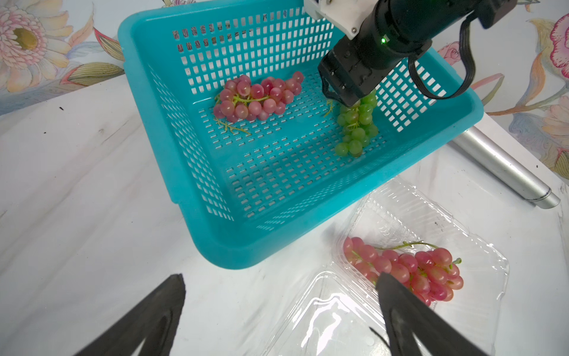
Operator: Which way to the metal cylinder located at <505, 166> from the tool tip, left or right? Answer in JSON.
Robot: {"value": "right"}
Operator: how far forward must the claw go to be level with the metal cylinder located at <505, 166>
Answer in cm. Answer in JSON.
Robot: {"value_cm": 22.4}
